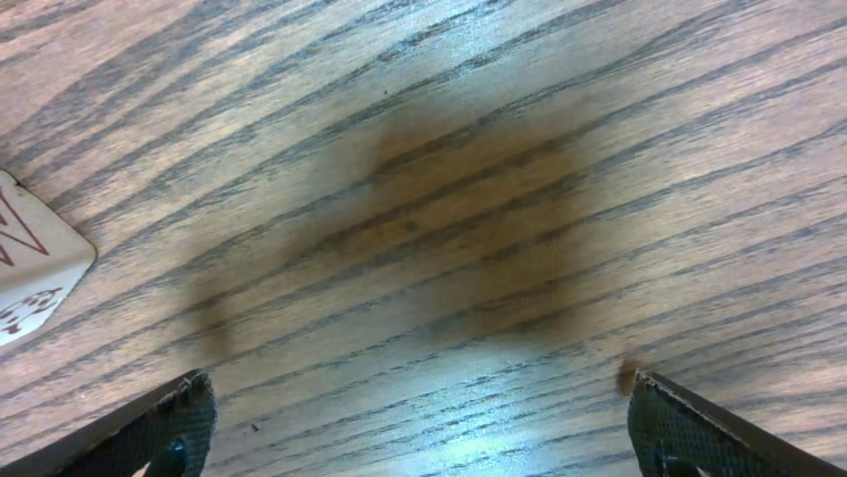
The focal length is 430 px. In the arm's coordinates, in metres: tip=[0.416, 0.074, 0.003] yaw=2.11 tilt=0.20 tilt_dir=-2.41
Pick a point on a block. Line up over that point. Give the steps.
Block: at (48, 256)
Spot straight below the gripper: (420, 369)
Offset right in the picture ≈ -0.081 m
Offset up in the picture ≈ 0.030 m
Picture right, in the arm's axes = (cos(yaw), sin(yaw)) = (cos(2.11), sin(2.11)) = (-0.513, 0.858)
Picture up, in the arm's axes = (-sin(yaw), cos(yaw)) = (-0.858, -0.513)
Move = offset right * picture right + offset up * picture up = -0.081 * (-0.513, 0.858) + 0.030 * (-0.858, -0.513) = (0.016, -0.085) m
Goal = tip + move = (0.416, 0.074) + (0.016, -0.085) = (0.432, -0.011) m
Distance to move = sqrt(0.016^2 + (-0.085)^2) = 0.086 m
Lined up before moving (within 0.02 m)? 0.086 >= 0.02, so no
